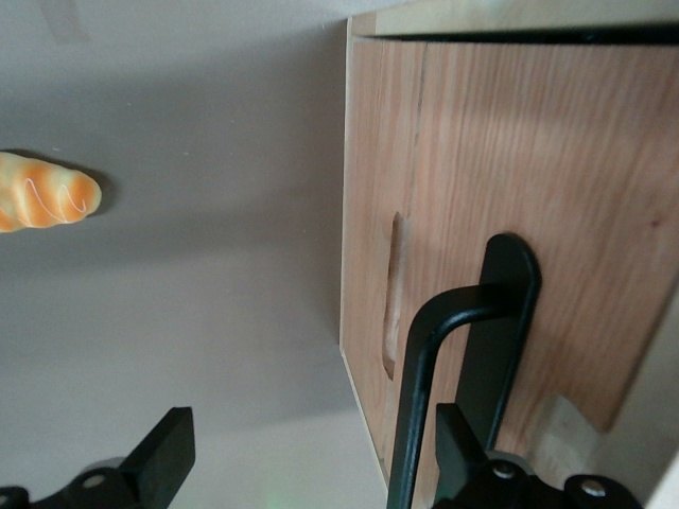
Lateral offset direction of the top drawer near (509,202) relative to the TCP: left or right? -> right
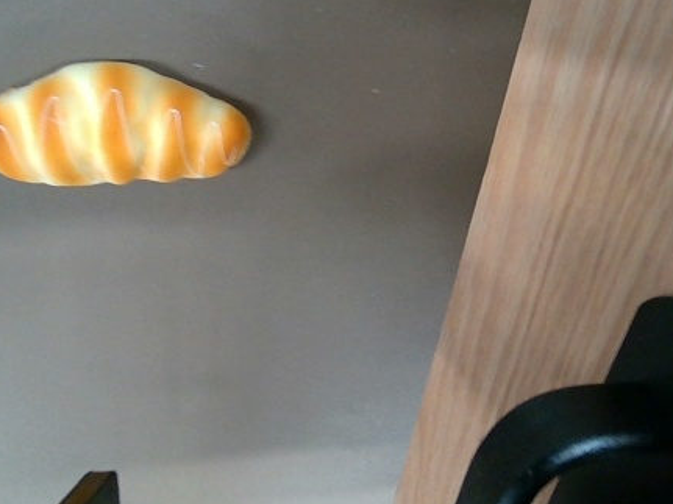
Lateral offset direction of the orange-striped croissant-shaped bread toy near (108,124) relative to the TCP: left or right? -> left
